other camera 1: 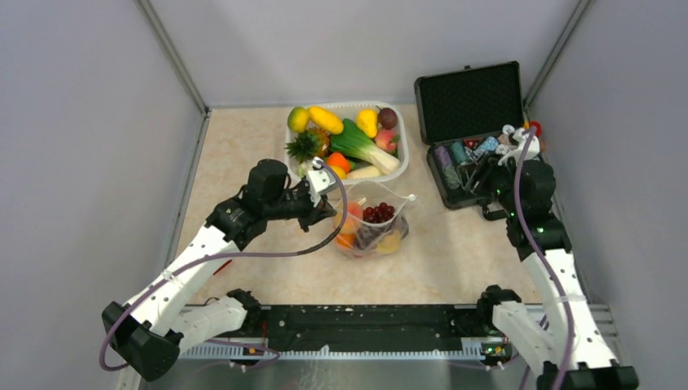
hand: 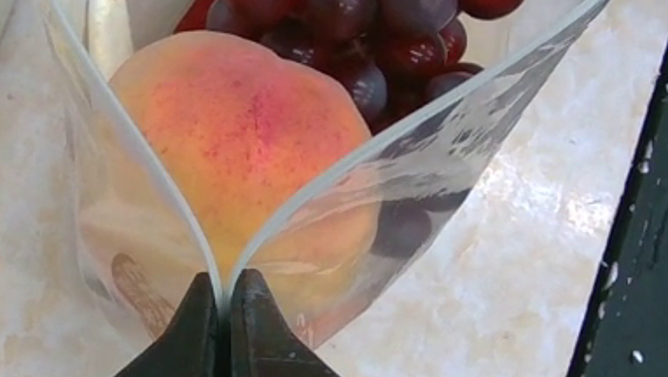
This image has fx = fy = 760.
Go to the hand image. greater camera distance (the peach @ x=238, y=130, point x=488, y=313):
Point x=488, y=313
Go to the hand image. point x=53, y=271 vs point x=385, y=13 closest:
Point x=385, y=13
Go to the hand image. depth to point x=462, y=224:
38.2 centimetres
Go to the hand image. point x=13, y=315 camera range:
34.1 centimetres
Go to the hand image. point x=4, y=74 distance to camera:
36.3 centimetres
